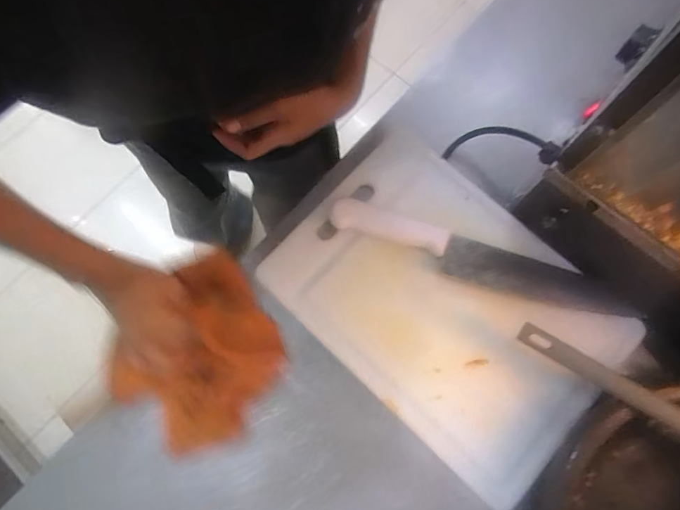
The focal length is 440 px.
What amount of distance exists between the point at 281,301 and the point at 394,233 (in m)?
0.14

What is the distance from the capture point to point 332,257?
1.613 ft

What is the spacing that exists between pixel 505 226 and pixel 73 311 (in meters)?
1.21

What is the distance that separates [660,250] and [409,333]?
23.7cm

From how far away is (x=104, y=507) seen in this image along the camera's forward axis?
0.45 metres

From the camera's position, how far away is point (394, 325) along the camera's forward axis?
1.540 feet

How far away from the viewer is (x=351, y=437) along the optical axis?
46.2 cm

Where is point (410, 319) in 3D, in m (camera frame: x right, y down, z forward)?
(0.074, 0.068, 0.467)

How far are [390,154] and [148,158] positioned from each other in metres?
0.44

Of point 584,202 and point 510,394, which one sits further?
point 510,394

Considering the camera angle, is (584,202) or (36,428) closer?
(584,202)

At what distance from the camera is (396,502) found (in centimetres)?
46.1

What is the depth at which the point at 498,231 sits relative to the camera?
48.5 cm

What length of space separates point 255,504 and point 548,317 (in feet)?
1.16

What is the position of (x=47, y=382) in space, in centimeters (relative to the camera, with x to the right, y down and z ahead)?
(-78.8, 34.2, 121.4)

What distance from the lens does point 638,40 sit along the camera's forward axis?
1.504ft

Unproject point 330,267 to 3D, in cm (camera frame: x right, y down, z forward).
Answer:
(-1.1, 1.4, 49.0)

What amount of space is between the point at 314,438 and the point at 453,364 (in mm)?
162

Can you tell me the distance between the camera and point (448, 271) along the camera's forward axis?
0.47 metres

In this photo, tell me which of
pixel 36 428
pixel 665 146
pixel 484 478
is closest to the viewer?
pixel 665 146

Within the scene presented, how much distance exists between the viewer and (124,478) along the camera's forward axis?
45.6cm

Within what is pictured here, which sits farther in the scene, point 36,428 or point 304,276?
point 36,428

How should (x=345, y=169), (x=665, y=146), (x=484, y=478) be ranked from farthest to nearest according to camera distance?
(x=345, y=169)
(x=484, y=478)
(x=665, y=146)
